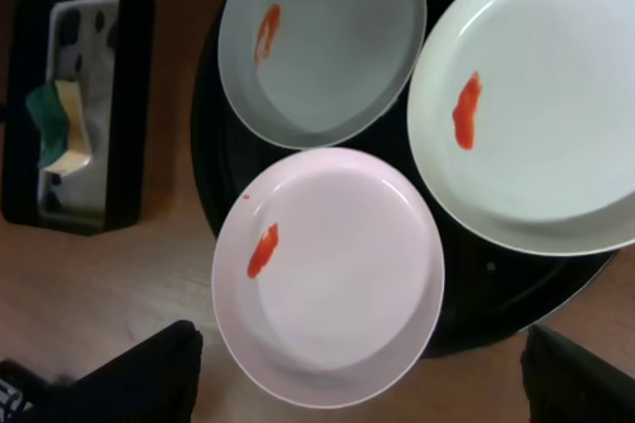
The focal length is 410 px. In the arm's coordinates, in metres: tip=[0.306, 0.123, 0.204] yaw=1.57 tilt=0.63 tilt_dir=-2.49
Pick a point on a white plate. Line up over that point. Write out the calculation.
White plate: at (612, 51)
Spot straight below the gripper: (483, 258)
Offset right in the image ≈ 0.081 m
Offset up in the image ≈ 0.132 m
Image right, in the arm's axes = (cos(yaw), sin(yaw)) = (cos(1.57), sin(1.57)) = (0.001, 1.000)
Image up, in the arm's axes = (-sin(yaw), cos(yaw)) = (-1.000, 0.001)
Move = offset right · image right + offset up · image up = 0.081 · (0.001, 1.000) + 0.132 · (-1.000, 0.001) = (-0.132, 0.081) m
New position = tip + move = (0.306, 0.123) + (-0.132, 0.081) = (0.174, 0.204) m
Distance to move = √((-0.132)² + 0.081²) = 0.155 m
Lined up before moving (within 0.02 m)? 0.155 ≥ 0.02, so no
